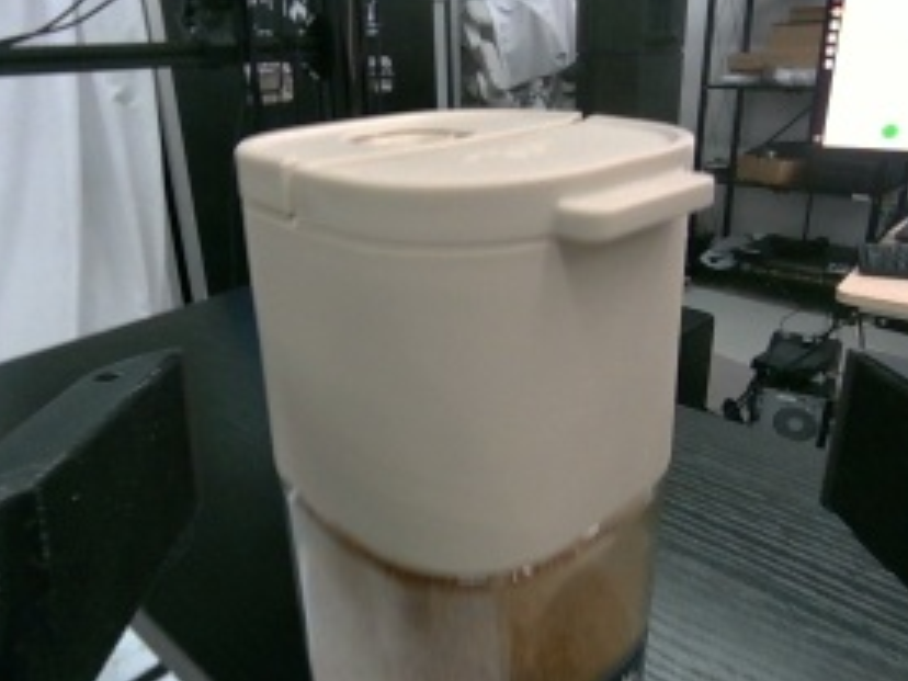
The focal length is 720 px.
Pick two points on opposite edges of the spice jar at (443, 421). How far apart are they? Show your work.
Physical span ≈ 6.3 cm
Edge pixels: (271, 421), (672, 421)
Span in pixels = 672 - 271 = 401 px
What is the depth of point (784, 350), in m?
1.587
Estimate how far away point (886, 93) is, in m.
1.316
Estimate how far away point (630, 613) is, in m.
0.118
